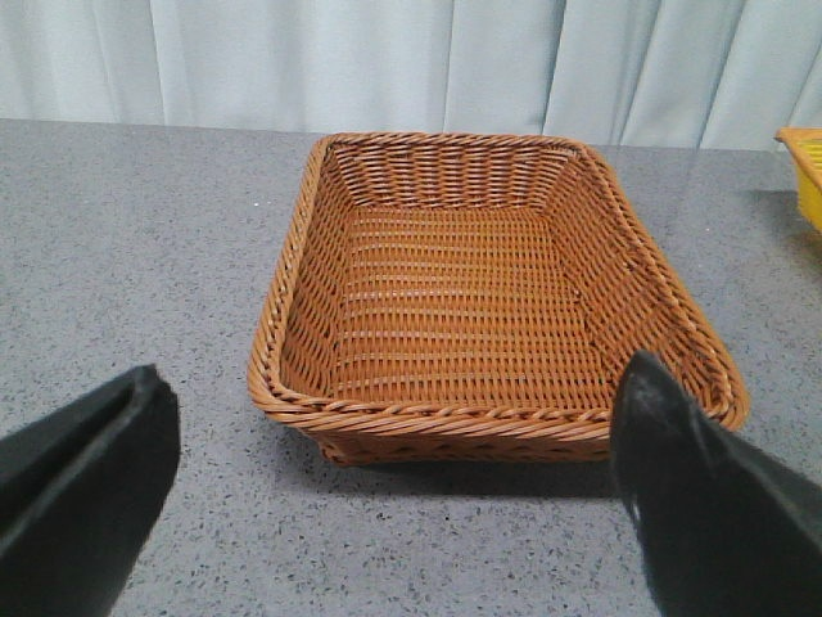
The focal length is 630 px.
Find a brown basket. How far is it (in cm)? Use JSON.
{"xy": [472, 283], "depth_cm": 46.8}
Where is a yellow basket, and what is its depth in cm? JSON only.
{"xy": [803, 142], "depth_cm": 56.1}
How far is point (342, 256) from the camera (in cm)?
47.6
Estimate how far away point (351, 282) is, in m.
0.461
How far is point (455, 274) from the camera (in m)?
0.477
